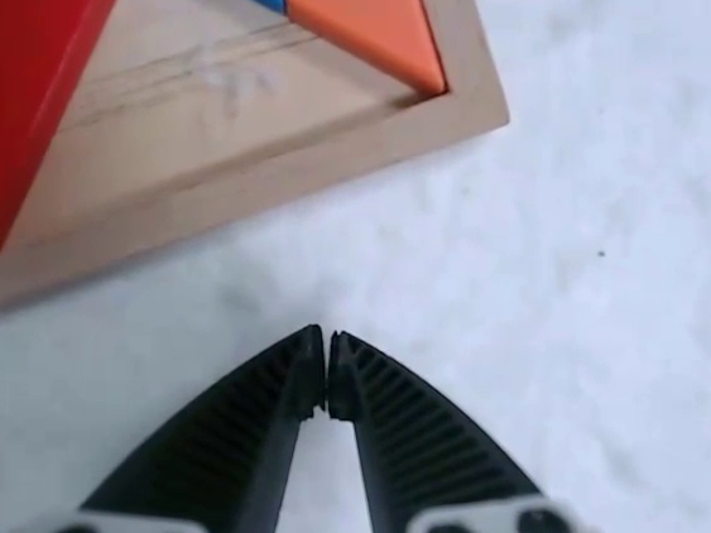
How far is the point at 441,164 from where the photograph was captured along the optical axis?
5.93 inches

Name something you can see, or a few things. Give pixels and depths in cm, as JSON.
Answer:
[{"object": "red triangle", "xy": [14, 90], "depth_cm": 13.1}]

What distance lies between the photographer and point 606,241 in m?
0.156

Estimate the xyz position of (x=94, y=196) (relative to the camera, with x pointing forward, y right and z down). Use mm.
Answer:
(140, -63, -17)

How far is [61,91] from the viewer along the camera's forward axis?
13.4 cm

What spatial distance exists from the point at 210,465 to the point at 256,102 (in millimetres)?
88

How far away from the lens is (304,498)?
14.9 cm

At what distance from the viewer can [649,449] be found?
0.508 feet

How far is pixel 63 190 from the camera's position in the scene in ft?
0.457

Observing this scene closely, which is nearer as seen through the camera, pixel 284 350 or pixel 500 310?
pixel 284 350

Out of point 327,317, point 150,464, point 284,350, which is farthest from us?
point 327,317

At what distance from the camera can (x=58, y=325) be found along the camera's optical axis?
0.144 metres

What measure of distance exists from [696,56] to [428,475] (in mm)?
139

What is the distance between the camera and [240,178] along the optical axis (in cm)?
13.6

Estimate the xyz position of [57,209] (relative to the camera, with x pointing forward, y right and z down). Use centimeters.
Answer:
(13.9, -7.2, -1.4)

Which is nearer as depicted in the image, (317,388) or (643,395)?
(317,388)

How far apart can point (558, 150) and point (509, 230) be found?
25 millimetres

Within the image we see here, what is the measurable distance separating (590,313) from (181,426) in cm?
11.1
